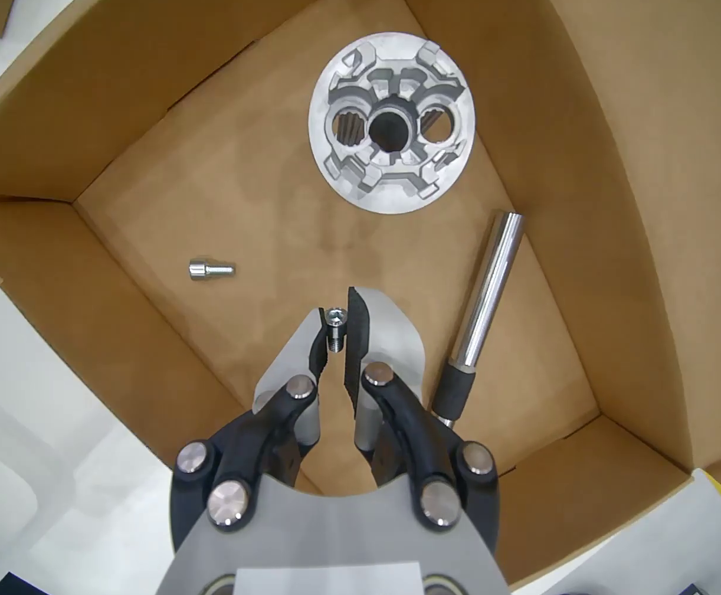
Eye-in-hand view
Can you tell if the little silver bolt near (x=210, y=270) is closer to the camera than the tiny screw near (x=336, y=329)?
no
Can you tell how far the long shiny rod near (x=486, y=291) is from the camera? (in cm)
It's about 16.1 centimetres away.
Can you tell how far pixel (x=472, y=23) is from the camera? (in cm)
10.8 centimetres from the camera.
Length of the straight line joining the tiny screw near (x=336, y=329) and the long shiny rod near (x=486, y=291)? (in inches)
They're about 3.7 inches apart.
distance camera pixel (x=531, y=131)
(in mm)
Pixel (x=531, y=131) sits about 119 millimetres away.
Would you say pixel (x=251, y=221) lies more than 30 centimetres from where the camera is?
no
